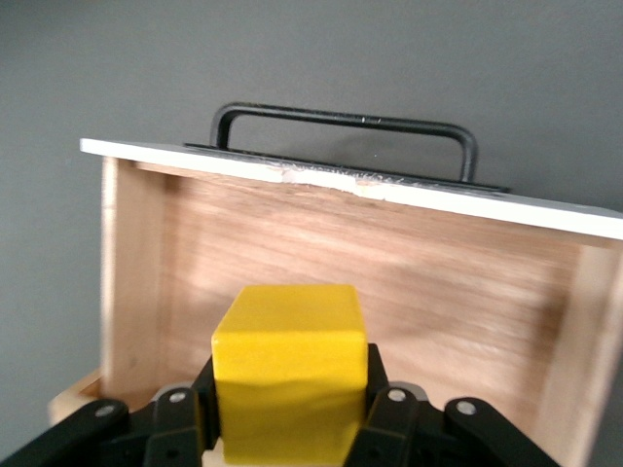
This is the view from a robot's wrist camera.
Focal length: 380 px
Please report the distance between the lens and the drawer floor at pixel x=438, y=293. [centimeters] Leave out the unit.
27.0
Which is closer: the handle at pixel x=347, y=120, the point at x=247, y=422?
point at x=247, y=422
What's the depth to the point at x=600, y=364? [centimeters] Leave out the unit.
21.1
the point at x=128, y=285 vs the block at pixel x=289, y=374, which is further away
point at x=128, y=285
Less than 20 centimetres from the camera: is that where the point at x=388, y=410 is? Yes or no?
Yes
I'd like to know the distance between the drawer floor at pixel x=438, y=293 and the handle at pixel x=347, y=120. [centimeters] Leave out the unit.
13.8
